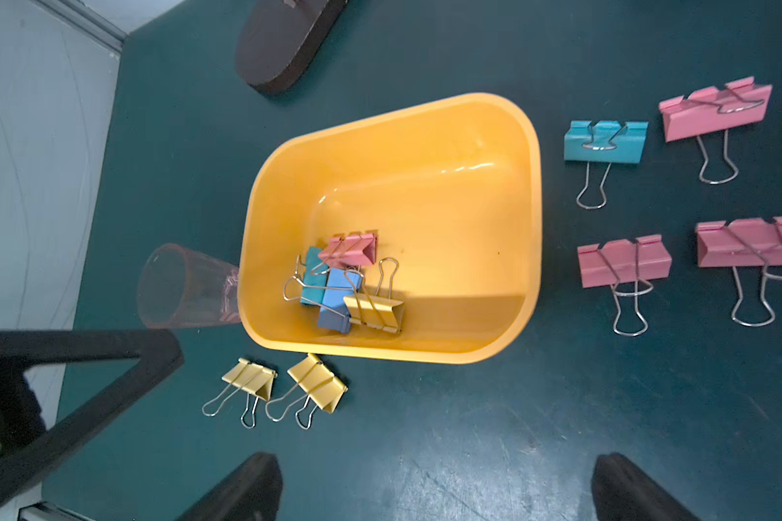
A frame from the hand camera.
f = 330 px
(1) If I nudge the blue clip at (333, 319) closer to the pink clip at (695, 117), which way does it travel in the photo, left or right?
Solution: right
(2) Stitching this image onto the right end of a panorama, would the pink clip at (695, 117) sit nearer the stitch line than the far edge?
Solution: no
